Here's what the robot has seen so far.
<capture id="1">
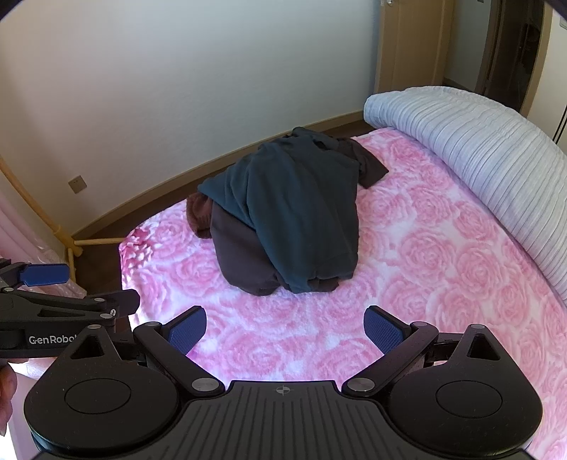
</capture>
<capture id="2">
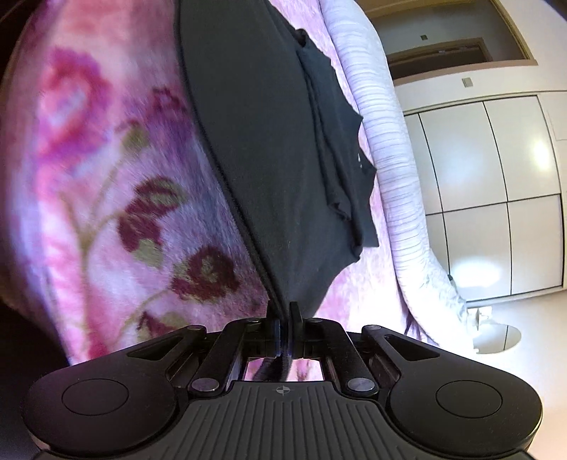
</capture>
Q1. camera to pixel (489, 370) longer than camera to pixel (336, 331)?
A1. nope

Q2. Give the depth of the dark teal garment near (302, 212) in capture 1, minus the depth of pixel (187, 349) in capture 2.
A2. 32.6 centimeters

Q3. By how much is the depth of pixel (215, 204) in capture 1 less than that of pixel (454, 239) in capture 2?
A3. 113.2 centimeters

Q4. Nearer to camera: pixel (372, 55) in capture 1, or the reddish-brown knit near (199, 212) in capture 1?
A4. the reddish-brown knit near (199, 212) in capture 1

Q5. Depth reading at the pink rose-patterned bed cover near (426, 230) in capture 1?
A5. 44.4 centimeters

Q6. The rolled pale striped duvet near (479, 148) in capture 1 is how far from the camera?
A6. 44.0 centimeters

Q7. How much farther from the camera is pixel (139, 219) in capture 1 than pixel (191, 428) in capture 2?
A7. 131.3 centimeters

